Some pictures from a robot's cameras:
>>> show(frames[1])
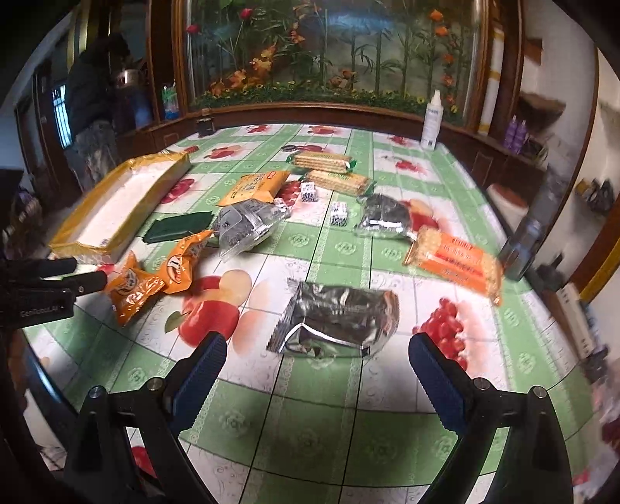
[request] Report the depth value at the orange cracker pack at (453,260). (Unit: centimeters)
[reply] 22.0 cm, roughly.
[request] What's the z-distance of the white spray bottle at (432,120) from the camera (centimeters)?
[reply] The depth is 48.3 cm.
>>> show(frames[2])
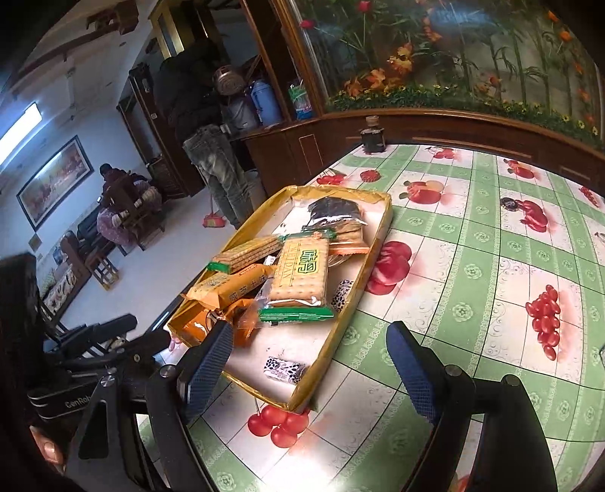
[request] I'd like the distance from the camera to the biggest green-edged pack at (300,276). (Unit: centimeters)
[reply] Roughly 20.1 cm.
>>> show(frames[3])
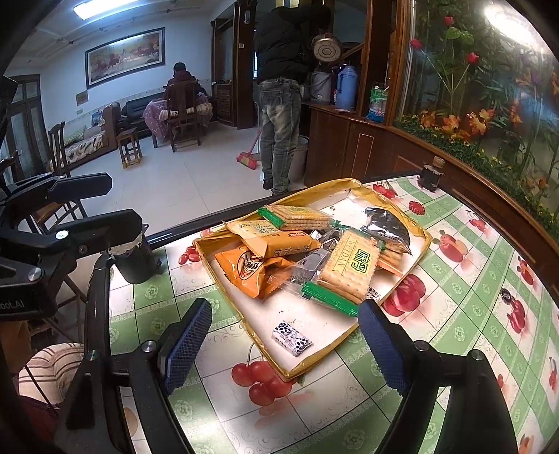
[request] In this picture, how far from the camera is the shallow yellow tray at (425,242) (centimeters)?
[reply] 27.8 cm.
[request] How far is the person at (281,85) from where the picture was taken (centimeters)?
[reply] Its depth is about 121.6 cm.
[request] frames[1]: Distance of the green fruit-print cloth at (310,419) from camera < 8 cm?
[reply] no
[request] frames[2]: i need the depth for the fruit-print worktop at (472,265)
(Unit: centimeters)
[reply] Maybe 22.3 cm.
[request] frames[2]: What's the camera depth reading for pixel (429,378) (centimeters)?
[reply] Approximately 6.8 cm.
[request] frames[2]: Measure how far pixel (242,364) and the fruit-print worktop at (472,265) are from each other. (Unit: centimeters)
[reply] About 28.3 cm.
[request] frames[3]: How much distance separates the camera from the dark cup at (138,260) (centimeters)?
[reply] Roughly 22.7 cm from the viewpoint.
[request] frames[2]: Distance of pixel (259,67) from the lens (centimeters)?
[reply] About 119.2 cm.
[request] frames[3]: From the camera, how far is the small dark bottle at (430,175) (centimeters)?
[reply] About 47.7 cm from the camera.
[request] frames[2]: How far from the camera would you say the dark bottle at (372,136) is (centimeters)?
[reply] Somewhere near 50.8 cm.
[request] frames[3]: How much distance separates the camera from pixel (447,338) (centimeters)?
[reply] About 19.0 cm.
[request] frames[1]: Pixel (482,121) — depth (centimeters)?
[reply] It's roughly 102.0 cm from the lens.
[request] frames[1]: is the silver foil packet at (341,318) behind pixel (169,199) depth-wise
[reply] no
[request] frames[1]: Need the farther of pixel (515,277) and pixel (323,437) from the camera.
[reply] Pixel (515,277) lies farther out.
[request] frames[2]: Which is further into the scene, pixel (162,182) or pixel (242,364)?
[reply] Pixel (162,182) is more distant.
